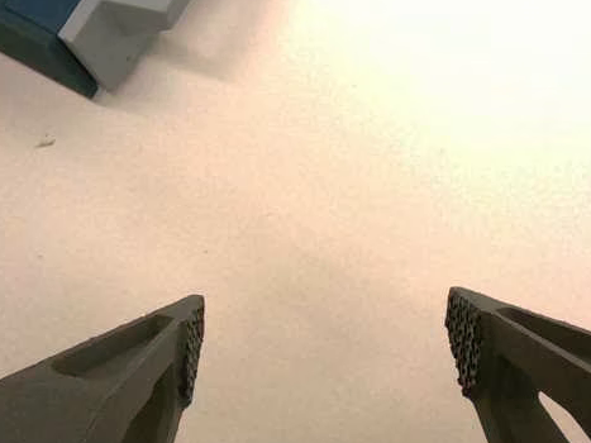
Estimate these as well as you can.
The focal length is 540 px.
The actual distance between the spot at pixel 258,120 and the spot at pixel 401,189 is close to 0.11 m.
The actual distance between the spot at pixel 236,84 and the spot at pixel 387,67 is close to 0.11 m.
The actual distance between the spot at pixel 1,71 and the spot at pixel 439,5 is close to 0.33 m.
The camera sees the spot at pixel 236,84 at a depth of 0.39 m.
